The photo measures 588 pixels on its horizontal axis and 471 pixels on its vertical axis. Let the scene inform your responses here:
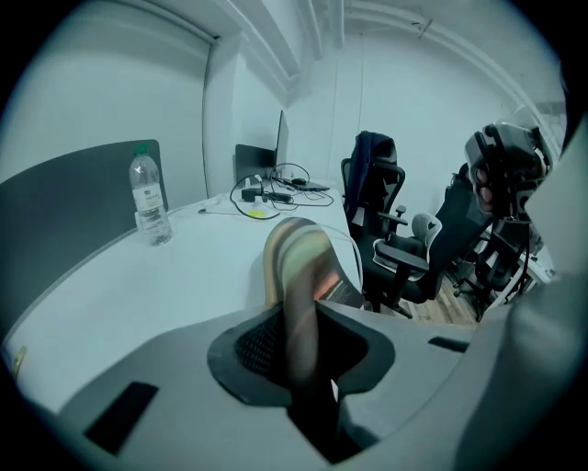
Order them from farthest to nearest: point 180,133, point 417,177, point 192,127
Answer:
1. point 417,177
2. point 192,127
3. point 180,133

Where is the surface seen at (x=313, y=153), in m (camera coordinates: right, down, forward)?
(0.221, -0.964, 1.492)

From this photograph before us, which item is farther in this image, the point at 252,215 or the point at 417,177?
the point at 417,177

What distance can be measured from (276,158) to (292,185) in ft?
0.714

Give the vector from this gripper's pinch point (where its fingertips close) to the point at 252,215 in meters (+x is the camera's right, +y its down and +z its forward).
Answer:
(-0.139, -0.112, 0.302)

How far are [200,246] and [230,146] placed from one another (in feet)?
2.202

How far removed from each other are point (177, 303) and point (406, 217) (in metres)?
2.127

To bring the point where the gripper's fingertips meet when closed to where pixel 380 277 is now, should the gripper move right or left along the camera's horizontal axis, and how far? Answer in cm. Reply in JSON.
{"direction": "right", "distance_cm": 45.8}

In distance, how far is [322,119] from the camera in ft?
4.230

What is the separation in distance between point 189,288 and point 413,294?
0.897m

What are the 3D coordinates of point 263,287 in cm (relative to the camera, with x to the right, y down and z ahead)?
(-4.9, 8.1, 20.3)

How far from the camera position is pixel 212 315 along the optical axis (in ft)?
0.490

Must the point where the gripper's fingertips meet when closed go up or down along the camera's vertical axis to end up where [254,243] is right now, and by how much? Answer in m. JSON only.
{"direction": "up", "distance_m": 0.034}

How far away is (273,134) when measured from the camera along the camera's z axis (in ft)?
3.646

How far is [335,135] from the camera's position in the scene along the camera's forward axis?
52.93 inches

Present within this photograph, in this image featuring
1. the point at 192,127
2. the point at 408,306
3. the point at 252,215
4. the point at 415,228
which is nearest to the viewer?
the point at 252,215

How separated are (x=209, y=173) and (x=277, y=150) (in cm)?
45.5

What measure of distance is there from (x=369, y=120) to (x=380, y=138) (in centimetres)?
82.2

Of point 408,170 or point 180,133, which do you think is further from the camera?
point 408,170

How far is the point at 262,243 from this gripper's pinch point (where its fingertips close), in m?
0.217

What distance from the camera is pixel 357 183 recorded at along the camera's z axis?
2.934 ft

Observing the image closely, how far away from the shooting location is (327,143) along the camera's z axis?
1404 mm

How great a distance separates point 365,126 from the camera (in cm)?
121.4

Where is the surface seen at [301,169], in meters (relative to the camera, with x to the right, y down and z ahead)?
(0.084, -0.796, 1.601)

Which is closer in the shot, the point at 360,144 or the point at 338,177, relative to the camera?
the point at 360,144

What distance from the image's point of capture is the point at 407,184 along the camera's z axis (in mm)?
1345

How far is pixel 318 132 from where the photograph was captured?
1372 mm
